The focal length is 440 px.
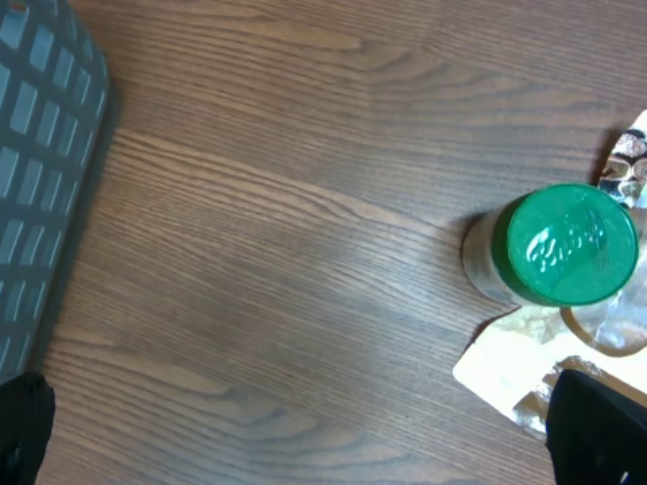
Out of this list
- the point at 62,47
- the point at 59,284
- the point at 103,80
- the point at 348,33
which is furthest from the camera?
the point at 348,33

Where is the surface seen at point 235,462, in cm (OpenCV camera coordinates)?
(-6.4, 15.9, 30.9)

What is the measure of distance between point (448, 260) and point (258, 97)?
190 mm

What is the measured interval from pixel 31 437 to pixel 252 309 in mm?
239

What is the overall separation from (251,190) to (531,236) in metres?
0.192

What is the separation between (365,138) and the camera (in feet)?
1.100

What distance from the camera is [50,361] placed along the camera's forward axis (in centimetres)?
32.0

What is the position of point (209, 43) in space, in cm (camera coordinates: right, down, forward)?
(-9.3, -16.1, 34.8)

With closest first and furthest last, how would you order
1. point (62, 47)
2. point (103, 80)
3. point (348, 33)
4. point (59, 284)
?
1. point (62, 47)
2. point (103, 80)
3. point (59, 284)
4. point (348, 33)

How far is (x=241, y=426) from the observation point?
312 mm

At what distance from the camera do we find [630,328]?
29.1 cm

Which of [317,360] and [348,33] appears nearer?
[317,360]

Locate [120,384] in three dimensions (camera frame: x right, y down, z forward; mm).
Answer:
(-153, 107, 317)

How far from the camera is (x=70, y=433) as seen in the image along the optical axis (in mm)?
314

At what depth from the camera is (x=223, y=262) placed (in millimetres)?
326

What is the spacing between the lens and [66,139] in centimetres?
26.2

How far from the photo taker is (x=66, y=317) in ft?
1.062

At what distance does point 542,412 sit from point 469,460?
0.058 meters

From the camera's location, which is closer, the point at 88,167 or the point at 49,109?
the point at 49,109

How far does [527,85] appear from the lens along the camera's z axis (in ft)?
1.109

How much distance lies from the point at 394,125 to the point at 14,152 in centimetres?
25.0

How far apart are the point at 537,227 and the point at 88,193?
31.5cm

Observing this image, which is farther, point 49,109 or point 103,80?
point 103,80
